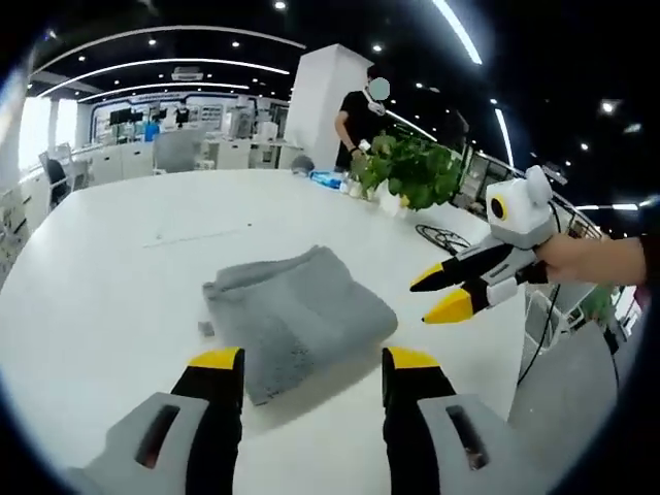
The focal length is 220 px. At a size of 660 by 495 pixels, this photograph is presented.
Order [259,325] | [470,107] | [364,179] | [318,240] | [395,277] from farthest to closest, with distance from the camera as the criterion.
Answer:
[470,107] → [364,179] → [318,240] → [395,277] → [259,325]

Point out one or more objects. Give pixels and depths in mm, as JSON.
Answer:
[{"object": "person", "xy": [361, 119], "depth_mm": 1408}, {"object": "potted plant", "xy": [409, 170], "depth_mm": 631}, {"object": "towel", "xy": [297, 315], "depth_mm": 213}]

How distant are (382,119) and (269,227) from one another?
1.504 m

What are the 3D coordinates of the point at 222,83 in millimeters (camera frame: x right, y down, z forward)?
(-2705, -4577, 4150)

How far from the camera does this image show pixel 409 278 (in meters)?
0.410

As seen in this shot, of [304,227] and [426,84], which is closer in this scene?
[304,227]

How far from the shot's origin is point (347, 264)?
0.406m

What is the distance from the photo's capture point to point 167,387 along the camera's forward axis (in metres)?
0.142

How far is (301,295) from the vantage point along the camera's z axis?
24.6 cm

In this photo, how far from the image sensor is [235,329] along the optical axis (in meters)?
0.180

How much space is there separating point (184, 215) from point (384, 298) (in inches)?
18.41

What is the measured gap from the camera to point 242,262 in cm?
34.4

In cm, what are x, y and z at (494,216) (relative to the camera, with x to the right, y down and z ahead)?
(19.3, -4.0, 18.6)

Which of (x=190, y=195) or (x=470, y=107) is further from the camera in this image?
(x=470, y=107)

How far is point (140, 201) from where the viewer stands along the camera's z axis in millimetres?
459

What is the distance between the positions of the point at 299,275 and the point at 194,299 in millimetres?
146

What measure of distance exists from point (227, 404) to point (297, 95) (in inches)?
159.90

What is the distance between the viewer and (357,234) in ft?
1.756
